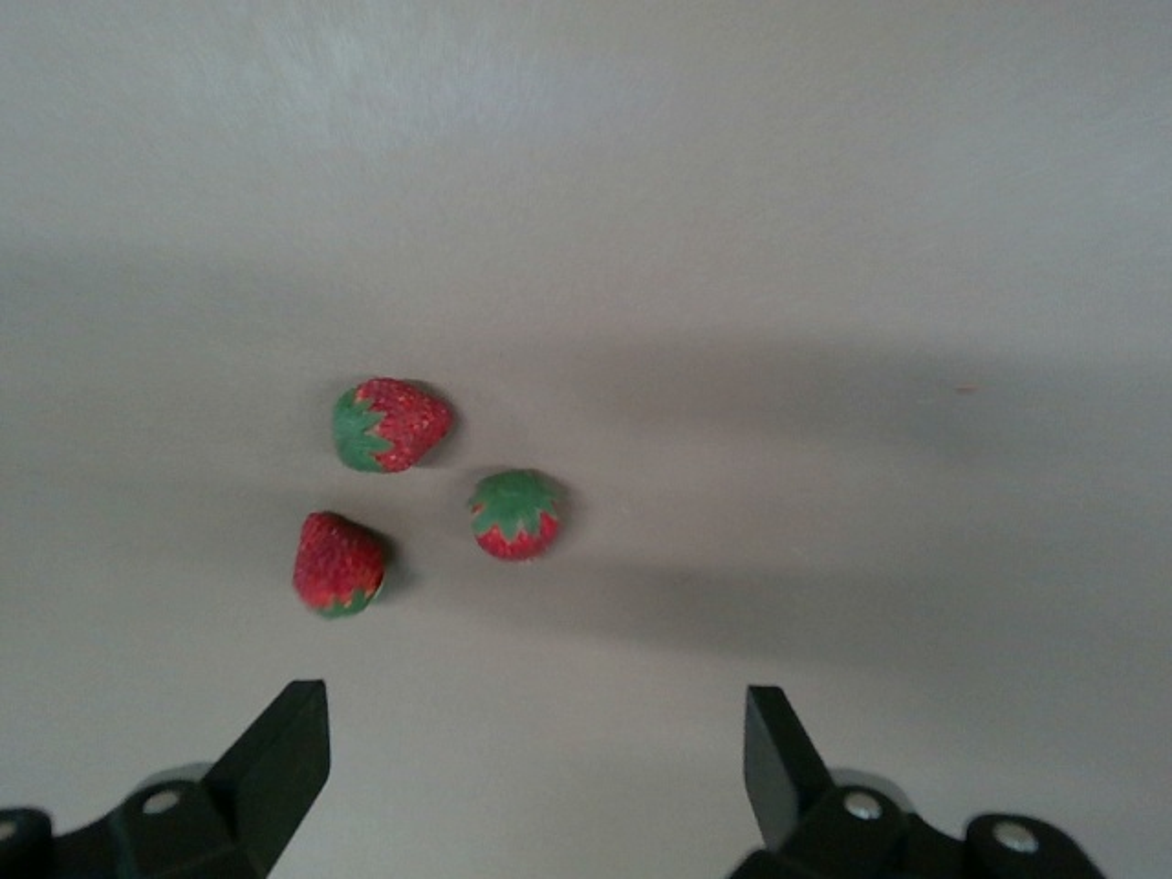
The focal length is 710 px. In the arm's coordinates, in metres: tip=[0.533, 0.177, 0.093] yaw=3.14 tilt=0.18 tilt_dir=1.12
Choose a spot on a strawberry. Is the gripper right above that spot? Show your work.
Strawberry: pixel (389, 422)
Going straight down, the gripper lands at: (580, 525)
Error right in the image: about -0.059 m
Error up in the image: about 0.047 m
Image right, in the arm's axes = (cos(yaw), sin(yaw)) = (cos(3.14), sin(3.14)) = (-1.000, 0.002)
Image up, in the arm's axes = (-sin(yaw), cos(yaw)) = (-0.002, -1.000)
Move = error right * image right + error up * image up = -0.059 * (-1.000, 0.002) + 0.047 * (-0.002, -1.000) = (0.059, -0.047) m
New position = tip + move = (0.533, 0.177) + (0.059, -0.047) = (0.592, 0.130) m
Length of the move = sqrt(0.059^2 + (-0.047)^2) = 0.075 m
Lined up (within 0.02 m)? 0.075 >= 0.02, so no
